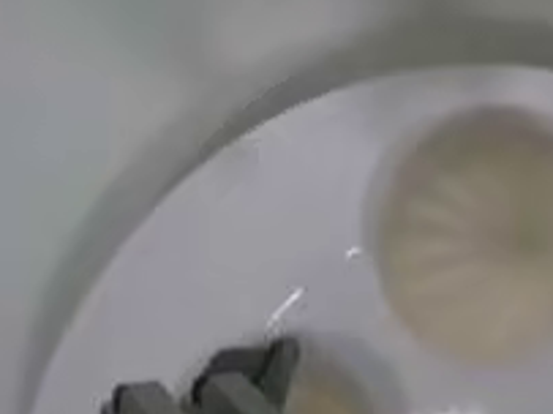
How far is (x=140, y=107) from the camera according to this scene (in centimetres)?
33.1

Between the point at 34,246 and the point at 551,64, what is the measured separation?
0.654 feet

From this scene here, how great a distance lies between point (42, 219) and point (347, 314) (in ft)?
0.36

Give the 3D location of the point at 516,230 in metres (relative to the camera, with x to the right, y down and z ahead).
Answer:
(0.087, 0.009, 0.320)

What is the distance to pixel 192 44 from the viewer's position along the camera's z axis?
33.4cm

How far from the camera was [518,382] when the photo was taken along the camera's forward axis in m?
0.33

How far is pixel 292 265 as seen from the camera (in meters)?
0.32

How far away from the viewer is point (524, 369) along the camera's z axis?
12.81 inches

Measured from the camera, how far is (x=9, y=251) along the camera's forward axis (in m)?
0.33

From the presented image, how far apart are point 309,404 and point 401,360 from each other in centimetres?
3.6

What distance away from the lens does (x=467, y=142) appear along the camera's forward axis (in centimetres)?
31.5

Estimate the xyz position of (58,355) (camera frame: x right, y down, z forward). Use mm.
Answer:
(-69, 48, 308)

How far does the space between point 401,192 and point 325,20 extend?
0.240ft

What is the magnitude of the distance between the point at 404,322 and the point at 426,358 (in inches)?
0.60

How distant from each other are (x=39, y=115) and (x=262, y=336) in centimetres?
10.9

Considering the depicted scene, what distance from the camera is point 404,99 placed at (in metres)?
0.31

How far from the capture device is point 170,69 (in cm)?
33.2

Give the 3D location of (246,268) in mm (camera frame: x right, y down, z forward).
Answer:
(-9, 21, 315)
